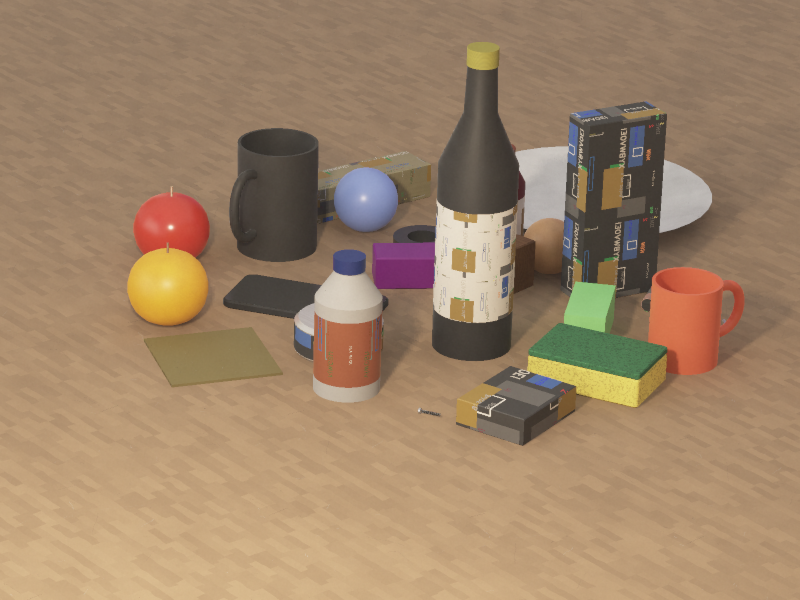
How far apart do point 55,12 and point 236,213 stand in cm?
83.5

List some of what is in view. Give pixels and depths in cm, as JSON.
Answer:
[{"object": "tile", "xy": [212, 357], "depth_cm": 297.7}, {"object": "mug", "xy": [691, 317], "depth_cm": 295.4}]

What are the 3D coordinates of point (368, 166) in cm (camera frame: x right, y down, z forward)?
(-3.3, -14.1, 334.4)

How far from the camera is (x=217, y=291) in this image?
10.256 ft

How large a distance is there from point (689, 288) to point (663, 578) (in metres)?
0.47

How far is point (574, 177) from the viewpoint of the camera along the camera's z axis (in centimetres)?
308.8

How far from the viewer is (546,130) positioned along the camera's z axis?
3.57 meters

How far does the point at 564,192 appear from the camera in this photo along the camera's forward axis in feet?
11.10

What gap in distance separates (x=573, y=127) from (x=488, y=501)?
0.49 metres

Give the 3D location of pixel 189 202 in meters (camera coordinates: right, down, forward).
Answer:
(-0.211, -0.098, 3.161)

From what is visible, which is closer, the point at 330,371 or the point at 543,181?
the point at 330,371

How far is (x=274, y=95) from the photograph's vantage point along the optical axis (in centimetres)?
364.7

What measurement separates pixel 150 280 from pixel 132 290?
0.03m

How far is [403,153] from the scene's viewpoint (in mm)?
3382

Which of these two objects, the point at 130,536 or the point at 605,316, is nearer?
the point at 130,536

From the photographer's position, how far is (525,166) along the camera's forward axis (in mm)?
3423

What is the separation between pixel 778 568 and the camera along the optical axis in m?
2.63

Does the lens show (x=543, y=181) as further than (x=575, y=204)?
Yes
